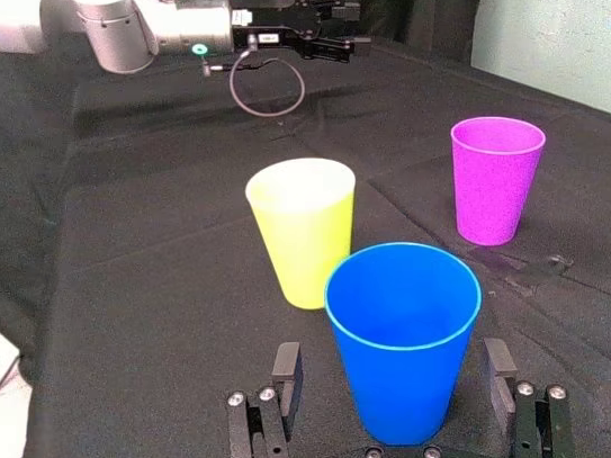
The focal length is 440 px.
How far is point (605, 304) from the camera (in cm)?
27.8
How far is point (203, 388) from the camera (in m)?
0.239
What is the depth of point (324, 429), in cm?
21.7
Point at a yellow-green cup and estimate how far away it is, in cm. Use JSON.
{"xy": [299, 198], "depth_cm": 28.8}
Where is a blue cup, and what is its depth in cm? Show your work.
Position in the image: (402, 299)
Edge pixels: (363, 422), (420, 244)
Size in the image = √((420 - 363)² + (422 - 244)²) = 187 px
Actual size ≈ 8.8 cm
Distance from the camera = focal length × actual size / size in the image = 440 × 8.8 / 187 = 20.7 cm
